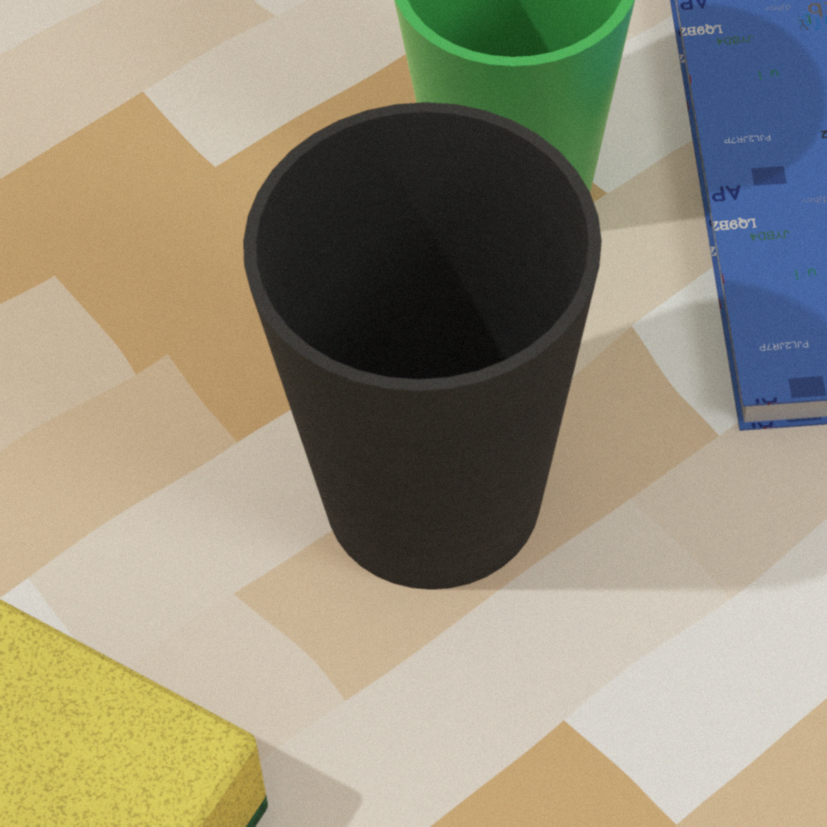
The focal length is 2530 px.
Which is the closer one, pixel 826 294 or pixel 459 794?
pixel 459 794

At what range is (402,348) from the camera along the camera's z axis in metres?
0.67

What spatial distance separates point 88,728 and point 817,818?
0.18 m

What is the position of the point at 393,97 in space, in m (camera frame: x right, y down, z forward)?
(-0.006, -0.094, 0.749)

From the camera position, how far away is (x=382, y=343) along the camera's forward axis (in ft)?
2.17

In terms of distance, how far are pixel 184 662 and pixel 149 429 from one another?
0.07 metres

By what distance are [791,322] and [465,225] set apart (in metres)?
0.11

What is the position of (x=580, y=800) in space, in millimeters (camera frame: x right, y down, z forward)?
(41, 96, 625)

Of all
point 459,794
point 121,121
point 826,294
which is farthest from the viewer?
point 121,121

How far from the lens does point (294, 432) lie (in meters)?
0.69

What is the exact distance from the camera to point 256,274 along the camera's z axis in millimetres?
575

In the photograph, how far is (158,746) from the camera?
59.4 centimetres

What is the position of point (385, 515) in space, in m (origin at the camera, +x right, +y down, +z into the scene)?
(-0.007, 0.025, 0.621)

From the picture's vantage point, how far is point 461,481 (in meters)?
0.60

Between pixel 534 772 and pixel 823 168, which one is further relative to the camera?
pixel 823 168

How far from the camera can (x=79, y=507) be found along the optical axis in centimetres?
67.5

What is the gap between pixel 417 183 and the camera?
2.028ft

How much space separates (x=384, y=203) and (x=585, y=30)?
109 mm

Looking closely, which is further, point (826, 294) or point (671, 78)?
point (671, 78)

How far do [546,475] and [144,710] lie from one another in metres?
0.12

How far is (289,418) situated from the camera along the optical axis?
68.9 cm

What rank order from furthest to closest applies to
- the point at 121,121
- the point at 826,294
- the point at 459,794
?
1. the point at 121,121
2. the point at 826,294
3. the point at 459,794

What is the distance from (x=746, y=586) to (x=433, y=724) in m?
0.09
